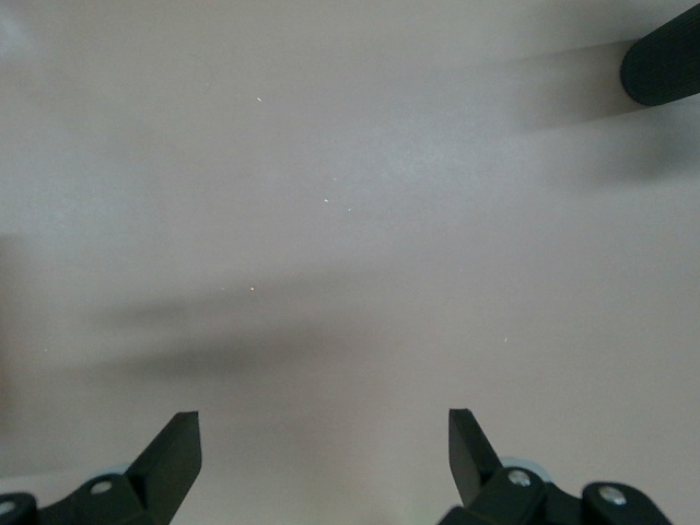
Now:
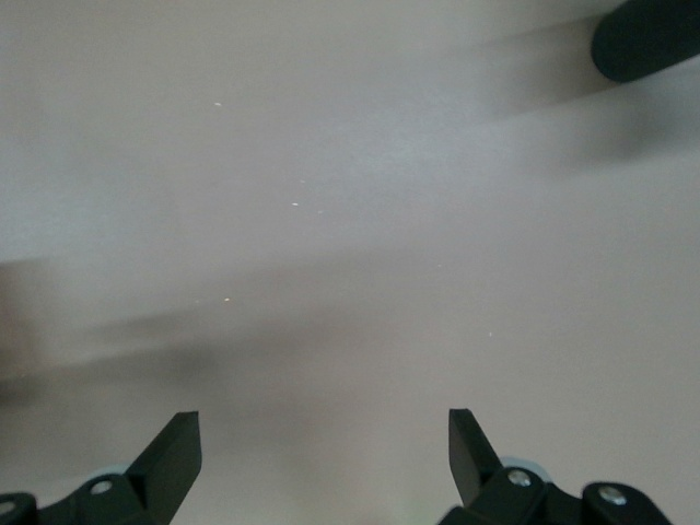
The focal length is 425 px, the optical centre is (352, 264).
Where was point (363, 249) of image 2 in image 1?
[388, 249]
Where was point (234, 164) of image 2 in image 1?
[270, 158]
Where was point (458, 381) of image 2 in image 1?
[471, 383]
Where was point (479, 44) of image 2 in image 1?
[514, 60]
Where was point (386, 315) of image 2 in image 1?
[406, 314]
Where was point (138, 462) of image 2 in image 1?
on the gripper
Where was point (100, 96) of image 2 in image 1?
[145, 83]
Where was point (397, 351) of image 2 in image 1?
[413, 350]
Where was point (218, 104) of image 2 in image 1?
[259, 99]
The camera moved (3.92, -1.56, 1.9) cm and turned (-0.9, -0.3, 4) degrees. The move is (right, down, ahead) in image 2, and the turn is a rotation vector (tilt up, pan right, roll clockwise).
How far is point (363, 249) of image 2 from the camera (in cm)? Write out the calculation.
Same point in image 1: (388, 249)
Lens distortion: small
Corrected for the turn = (388, 249) rotated by (0.9, 0.3, -4) degrees = (389, 240)
Disparity in x = 389 - 363 = 26 px
Pixels from centre = 389 - 352 = 37 px
Depth = (focal length * move right - pixels from centre * move ahead) / disparity = (425 * 3.92 - 37 * 1.9) / 26 = (1666 - 70.3) / 26 = 1595.7 / 26 = 61.4 cm
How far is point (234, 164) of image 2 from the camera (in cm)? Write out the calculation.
Same point in image 1: (270, 158)
Lens distortion: small
Corrected for the turn = (270, 158) rotated by (0.9, 0.3, -4) degrees = (265, 157)
Disparity in x = 265 - 234 = 31 px
Pixels from centre = 265 - 352 = -87 px
Depth = (focal length * move right - pixels from centre * move ahead) / disparity = (425 * 3.92 - (-87) * 1.9) / 31 = (1666 - (-165.3)) / 31 = 1831.3 / 31 = 59.1 cm
